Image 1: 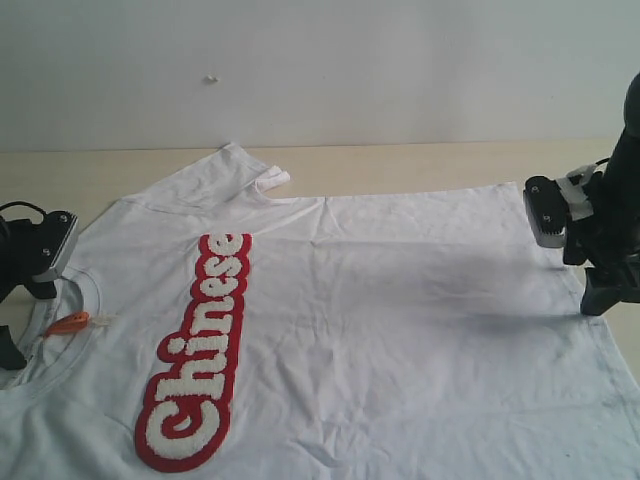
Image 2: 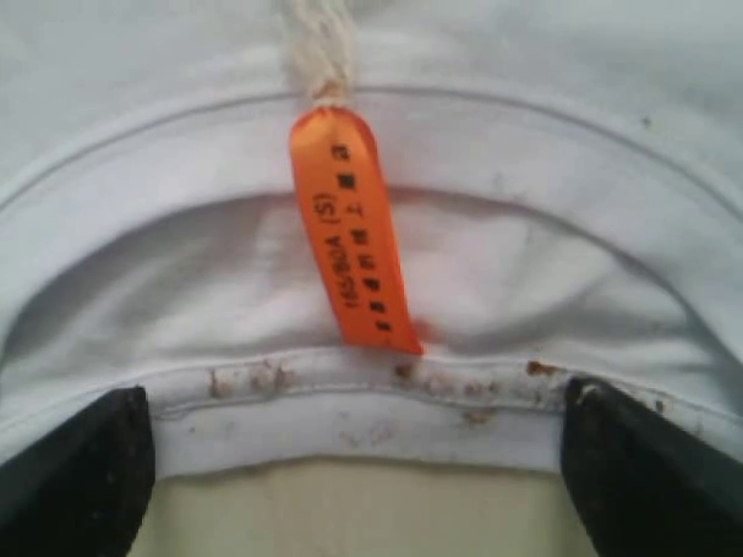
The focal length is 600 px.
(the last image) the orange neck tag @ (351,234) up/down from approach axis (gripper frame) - up: 4 centimetres
